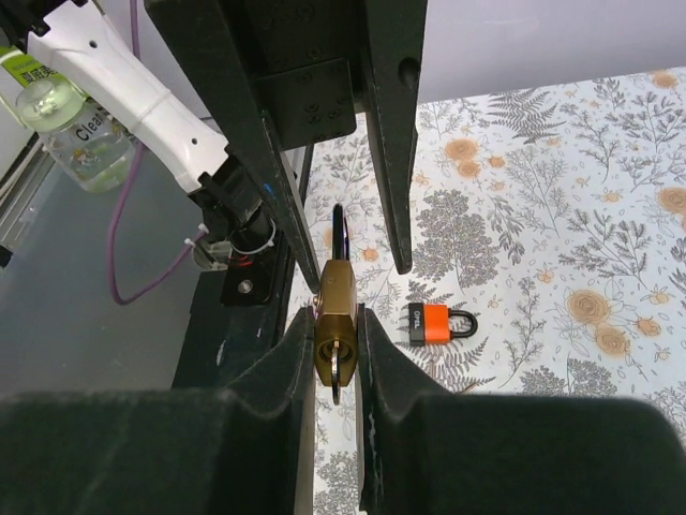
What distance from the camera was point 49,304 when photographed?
0.619m

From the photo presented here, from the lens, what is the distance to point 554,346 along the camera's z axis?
16.65 inches

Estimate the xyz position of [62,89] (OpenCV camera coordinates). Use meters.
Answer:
(-0.430, -0.264, 0.637)

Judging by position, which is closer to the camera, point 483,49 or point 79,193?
point 483,49

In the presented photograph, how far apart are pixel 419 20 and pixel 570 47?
638mm

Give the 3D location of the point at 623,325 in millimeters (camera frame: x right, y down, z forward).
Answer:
(281, 64, 418)

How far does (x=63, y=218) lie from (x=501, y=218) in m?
0.713

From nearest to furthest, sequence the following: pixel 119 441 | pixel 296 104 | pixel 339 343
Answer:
pixel 119 441, pixel 339 343, pixel 296 104

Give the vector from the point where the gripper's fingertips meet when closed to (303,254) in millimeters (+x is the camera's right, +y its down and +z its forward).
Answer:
(-15, -22, 24)

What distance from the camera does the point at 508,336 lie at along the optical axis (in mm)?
439

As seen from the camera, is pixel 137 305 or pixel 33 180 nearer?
pixel 137 305

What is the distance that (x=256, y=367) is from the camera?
0.303 feet

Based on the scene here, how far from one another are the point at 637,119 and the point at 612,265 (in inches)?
9.65

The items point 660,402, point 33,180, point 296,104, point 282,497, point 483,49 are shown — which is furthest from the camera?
point 33,180

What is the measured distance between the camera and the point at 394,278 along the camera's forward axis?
1.667 feet

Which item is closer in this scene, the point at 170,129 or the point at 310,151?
the point at 170,129

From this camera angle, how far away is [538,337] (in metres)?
0.431

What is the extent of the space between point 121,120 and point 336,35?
1.163ft

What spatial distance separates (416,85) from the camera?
0.490ft

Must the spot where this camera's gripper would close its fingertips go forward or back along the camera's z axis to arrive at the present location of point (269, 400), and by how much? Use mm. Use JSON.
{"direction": "back", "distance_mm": 77}

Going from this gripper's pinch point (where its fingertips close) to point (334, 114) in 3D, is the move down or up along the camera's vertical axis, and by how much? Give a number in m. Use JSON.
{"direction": "up", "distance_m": 0.084}

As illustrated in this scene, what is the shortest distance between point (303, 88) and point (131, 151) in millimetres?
674

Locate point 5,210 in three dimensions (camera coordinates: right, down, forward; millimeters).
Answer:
(-632, -96, 780)

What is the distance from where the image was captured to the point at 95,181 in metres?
0.720

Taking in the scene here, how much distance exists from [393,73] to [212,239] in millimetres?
421

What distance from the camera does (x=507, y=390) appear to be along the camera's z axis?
0.409m

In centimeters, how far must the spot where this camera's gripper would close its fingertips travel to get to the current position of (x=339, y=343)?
3.4
